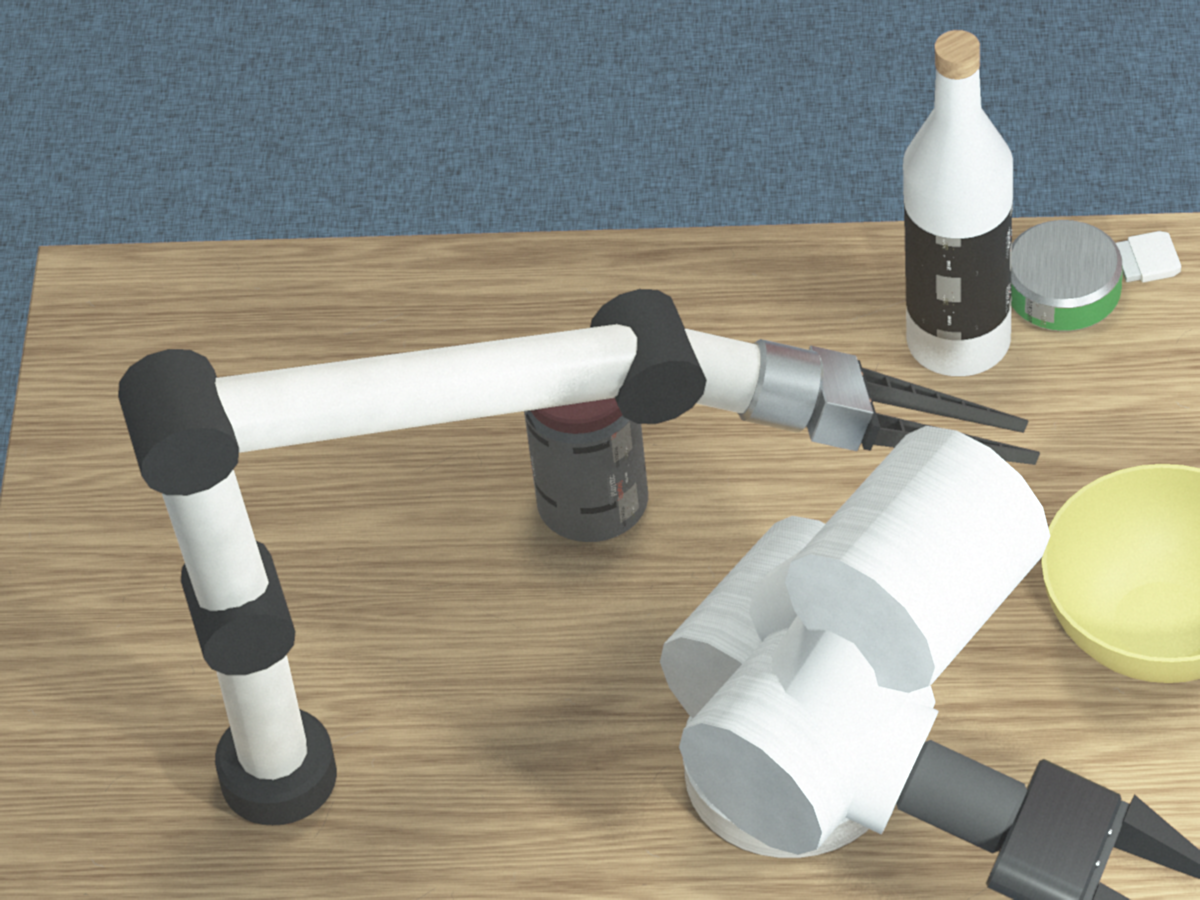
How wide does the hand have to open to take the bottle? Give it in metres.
0.07 metres
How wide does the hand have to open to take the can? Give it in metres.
0.08 metres
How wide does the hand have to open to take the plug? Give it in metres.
0.04 metres
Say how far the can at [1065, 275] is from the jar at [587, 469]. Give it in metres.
0.40 metres
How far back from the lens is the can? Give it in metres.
2.89 metres
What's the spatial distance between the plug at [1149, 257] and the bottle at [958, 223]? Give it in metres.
0.23 metres
